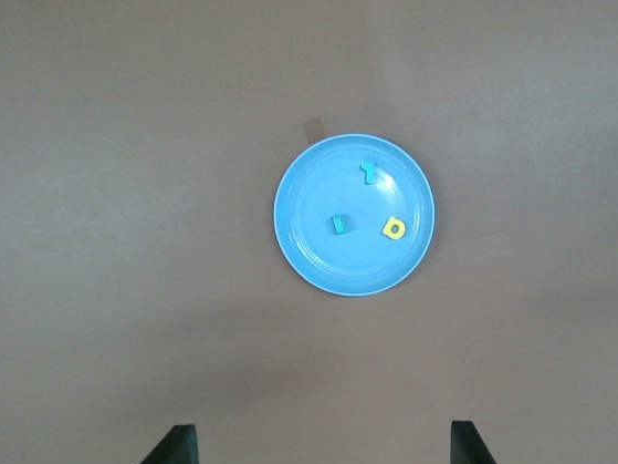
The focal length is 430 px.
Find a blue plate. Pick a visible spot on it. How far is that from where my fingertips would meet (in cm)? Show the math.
Where the fingertips would meet: pixel (327, 432), depth ~ 16.4 cm
Blue plate: pixel (342, 191), depth ~ 54.1 cm
Forward = object depth - fingertip depth = 54.1 - 16.4 = 37.7 cm
Right of the fingertips ~ -0.4 cm
Down from the fingertips ~ -16.2 cm
Total distance = sqrt(forward**2 + right**2 + down**2) = sqrt(37.7**2 + (-0.4)**2 + (-16.2)**2) = 41.0 cm
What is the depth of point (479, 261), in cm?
55.5
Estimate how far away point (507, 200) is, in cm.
54.4
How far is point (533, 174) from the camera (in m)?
0.539
